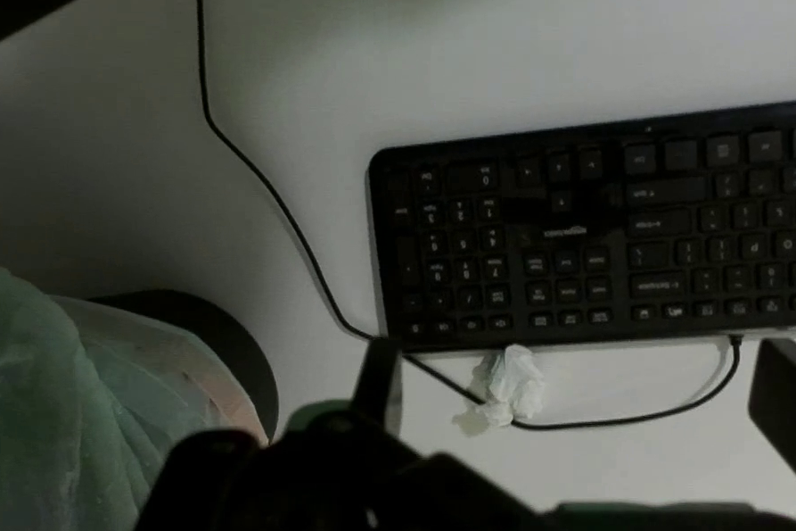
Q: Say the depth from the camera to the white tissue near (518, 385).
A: 42.6 cm.
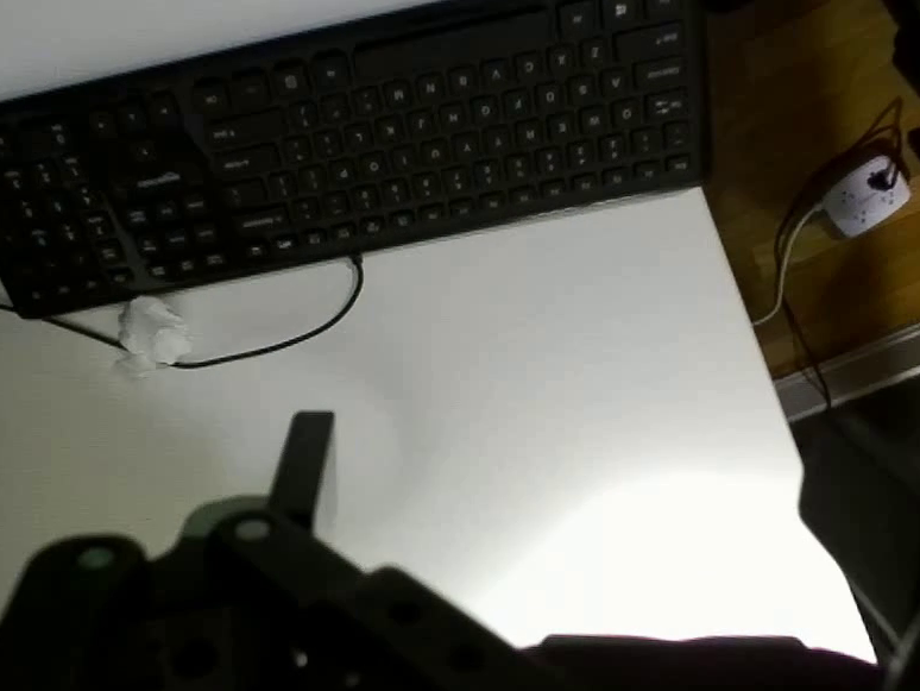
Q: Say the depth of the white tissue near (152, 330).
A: 56.9 cm.
